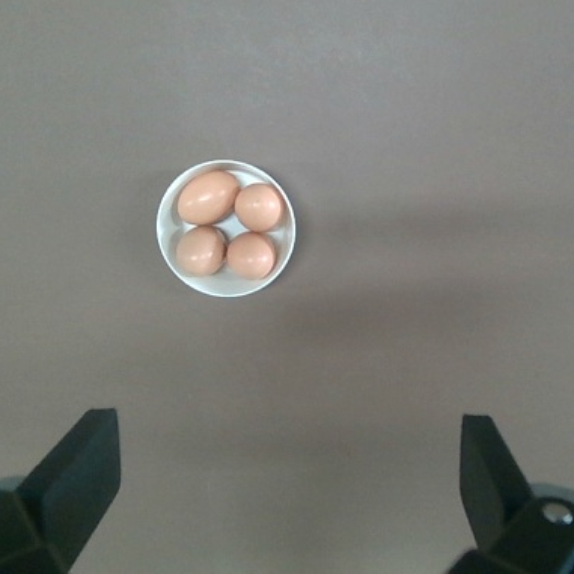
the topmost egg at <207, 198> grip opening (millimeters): 48
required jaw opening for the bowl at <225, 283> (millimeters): 120
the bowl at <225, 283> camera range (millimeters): 518
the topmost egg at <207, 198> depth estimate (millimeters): 506
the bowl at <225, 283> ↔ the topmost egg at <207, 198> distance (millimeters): 78
